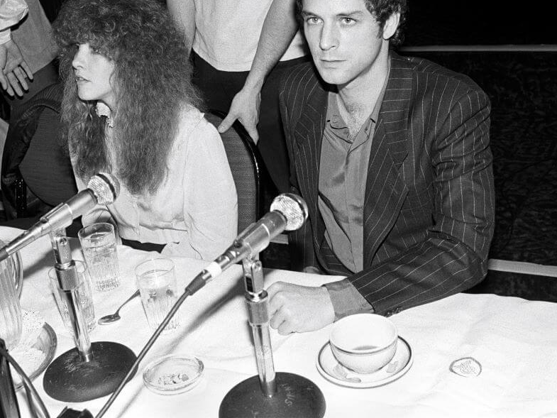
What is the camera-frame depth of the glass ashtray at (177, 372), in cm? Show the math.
Edge pixels: (142, 374), (202, 374)
True size across the line of sight ≈ 10.6 cm
Size in pixels = 202 − 142 = 60 px
Focal length ≈ 780 px
Depth = focal length × true size / size in pixels = 780 × 10.6 / 60 = 137.8 cm
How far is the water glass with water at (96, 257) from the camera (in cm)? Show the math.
Edge pixels: (94, 223), (109, 291)
True size across the line of sight ≈ 15.3 cm
Size in pixels = √((109 − 94)² + (291 − 223)²) = 70 px
Depth = focal length × true size / size in pixels = 780 × 15.3 / 70 = 170.5 cm
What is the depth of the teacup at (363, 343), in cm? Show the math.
Edge pixels: (328, 342), (397, 342)
True size across the line of sight ≈ 11.5 cm
Size in pixels = 397 − 328 = 69 px
Depth = focal length × true size / size in pixels = 780 × 11.5 / 69 = 130.0 cm
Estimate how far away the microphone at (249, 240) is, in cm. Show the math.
Edge pixels: (190, 295), (293, 194)
True size across the line of sight ≈ 20.7 cm
Size in pixels = √((293 − 190)² + (295 − 194)²) = 144 px
Depth = focal length × true size / size in pixels = 780 × 20.7 / 144 = 112.1 cm
